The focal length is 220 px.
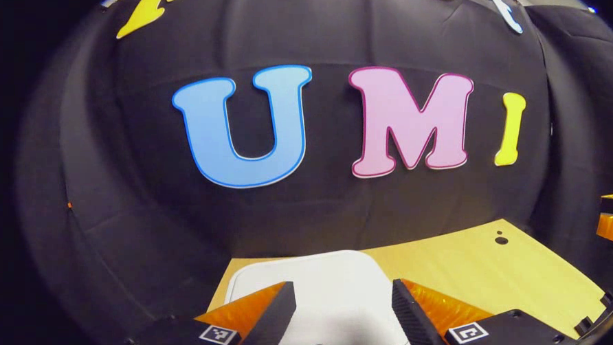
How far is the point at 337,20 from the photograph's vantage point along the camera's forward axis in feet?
1.314

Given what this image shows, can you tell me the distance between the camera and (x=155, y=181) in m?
0.533

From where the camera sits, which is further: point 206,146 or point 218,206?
point 218,206

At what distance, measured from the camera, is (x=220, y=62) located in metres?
0.431

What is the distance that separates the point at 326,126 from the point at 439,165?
1.114 ft

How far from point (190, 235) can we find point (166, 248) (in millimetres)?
139

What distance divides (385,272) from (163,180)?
712mm

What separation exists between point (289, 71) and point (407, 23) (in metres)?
0.336

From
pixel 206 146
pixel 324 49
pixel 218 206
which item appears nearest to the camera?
pixel 324 49

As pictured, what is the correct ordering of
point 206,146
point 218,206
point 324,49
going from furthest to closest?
point 218,206 → point 206,146 → point 324,49

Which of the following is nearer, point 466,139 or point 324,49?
point 324,49

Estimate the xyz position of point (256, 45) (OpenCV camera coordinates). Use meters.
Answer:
(-0.129, -0.333, 0.423)

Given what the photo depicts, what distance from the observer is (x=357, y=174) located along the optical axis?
0.540 m

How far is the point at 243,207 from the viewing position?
583 millimetres

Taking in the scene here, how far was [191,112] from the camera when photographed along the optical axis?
46.7cm

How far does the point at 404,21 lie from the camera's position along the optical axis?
1.282ft

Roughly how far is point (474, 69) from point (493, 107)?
0.147 m

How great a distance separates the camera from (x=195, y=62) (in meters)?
0.424

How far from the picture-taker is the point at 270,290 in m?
0.126

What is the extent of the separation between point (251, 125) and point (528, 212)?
1.204 m

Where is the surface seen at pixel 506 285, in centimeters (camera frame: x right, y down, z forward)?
(56.1, 37.3, 34.8)

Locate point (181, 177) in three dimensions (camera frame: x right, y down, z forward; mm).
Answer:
(-346, 11, 534)

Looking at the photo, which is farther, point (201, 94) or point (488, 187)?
point (488, 187)
